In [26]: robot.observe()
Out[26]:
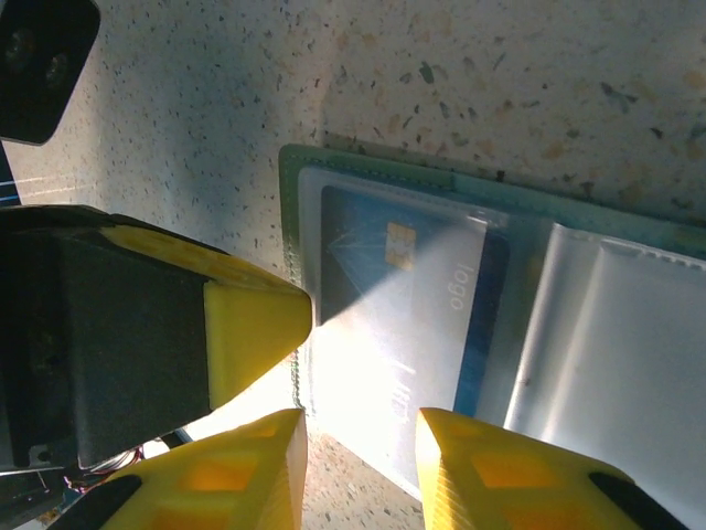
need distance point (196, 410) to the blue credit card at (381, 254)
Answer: 6.3cm.
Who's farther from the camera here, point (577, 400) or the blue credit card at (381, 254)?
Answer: The blue credit card at (381, 254).
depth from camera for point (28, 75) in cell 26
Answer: 10.7cm.
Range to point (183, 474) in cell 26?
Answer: 6.6cm.
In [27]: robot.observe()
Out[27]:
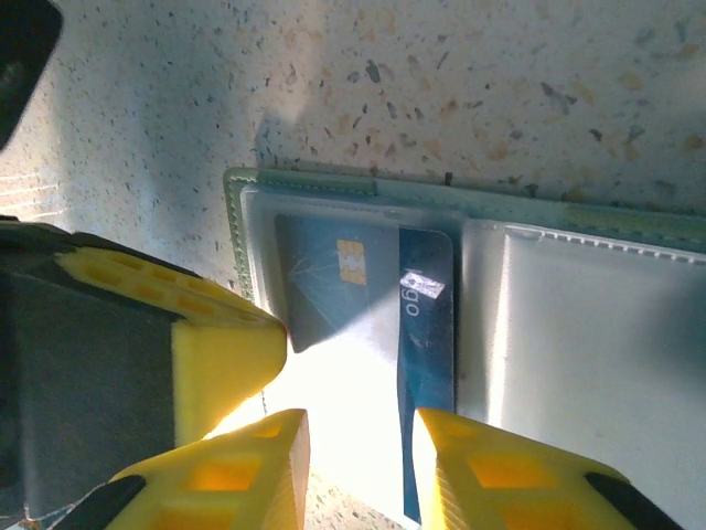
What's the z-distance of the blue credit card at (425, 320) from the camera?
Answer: 10.0cm.
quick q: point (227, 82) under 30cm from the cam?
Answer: Yep.
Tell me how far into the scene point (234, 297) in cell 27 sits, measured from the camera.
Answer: 13.7cm.
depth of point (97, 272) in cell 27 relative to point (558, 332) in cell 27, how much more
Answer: 2.3cm.
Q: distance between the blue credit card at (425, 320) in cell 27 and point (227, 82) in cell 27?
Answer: 9.2cm.
